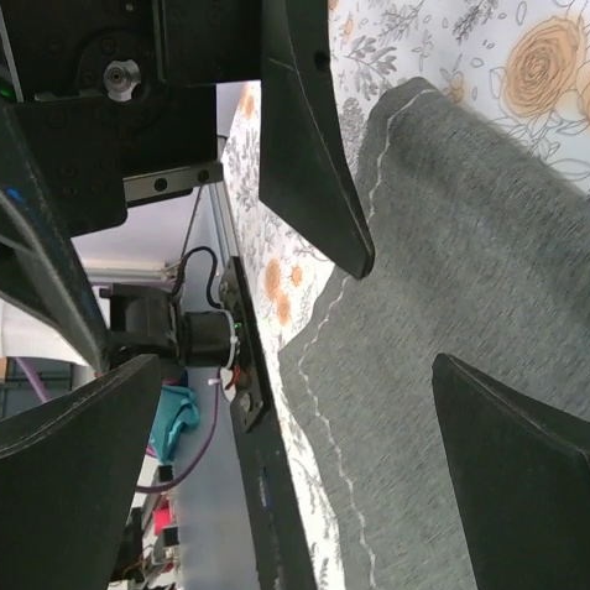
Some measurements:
Q: The grey cloth seen at (x=501, y=272), left or right of the fingertips, and how much in cm? A rough figure will do. Format: JSON Count left as positive.
A: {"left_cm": -9}
Q: From the tips of the fingers, how far forward along the approach axis is the grey cloth seen at (x=501, y=272) in cm? A rough figure will do. Format: JSON
A: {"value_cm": 7}
